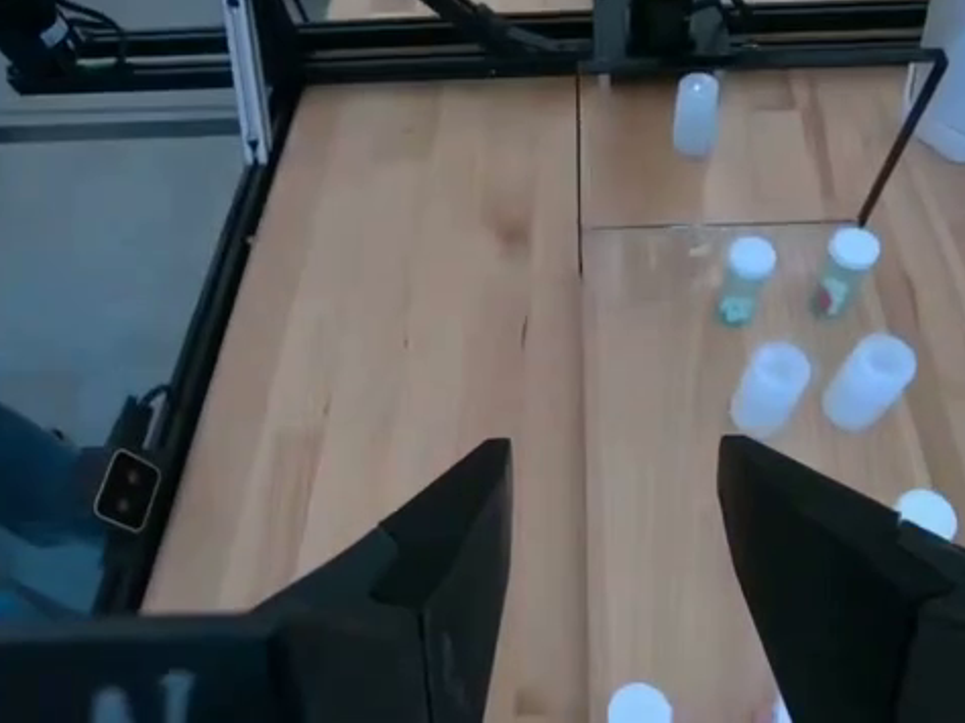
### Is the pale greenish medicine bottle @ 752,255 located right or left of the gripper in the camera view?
right

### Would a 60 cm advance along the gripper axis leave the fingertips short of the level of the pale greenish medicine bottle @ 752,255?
no

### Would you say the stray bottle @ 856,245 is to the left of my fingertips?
no

